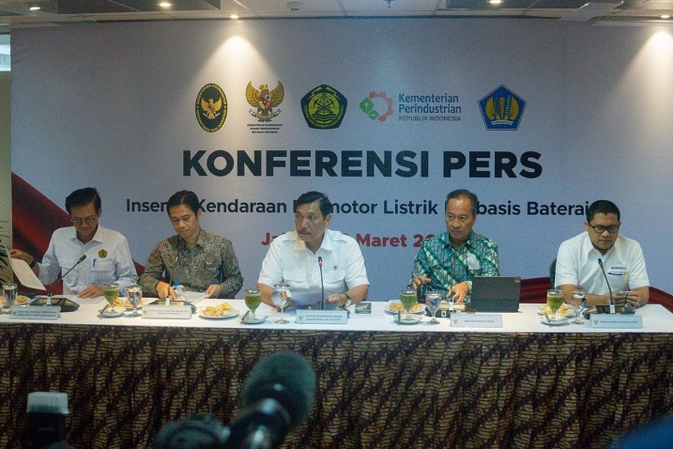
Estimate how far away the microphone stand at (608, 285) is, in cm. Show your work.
Opposite edges: (600, 258), (614, 313)
Actual span: about 27.5 cm
Apparent span = sqrt((614 - 600)^2 + (313 - 258)^2) = 57 px
Focal length: about 730 px
Depth = focal length * actual span / apparent span = 730 * 27.5 / 57 = 352.2 cm
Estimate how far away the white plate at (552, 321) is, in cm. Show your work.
Opposite edges: (541, 319), (568, 323)
Actual span: about 12.8 cm
Apparent span = sqrt((568 - 541)^2 + (323 - 319)^2) = 27 px
Depth = focal length * actual span / apparent span = 730 * 12.8 / 27 = 346.1 cm
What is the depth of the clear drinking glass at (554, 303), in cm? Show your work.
Opposite edges: (553, 288), (553, 315)
Actual span: about 12.6 cm
Apparent span = 315 - 288 = 27 px
Depth = focal length * actual span / apparent span = 730 * 12.6 / 27 = 340.7 cm
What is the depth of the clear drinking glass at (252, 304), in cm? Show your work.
Opposite edges: (252, 288), (252, 319)
Actual span: about 14.4 cm
Apparent span = 319 - 288 = 31 px
Depth = focal length * actual span / apparent span = 730 * 14.4 / 31 = 339.1 cm
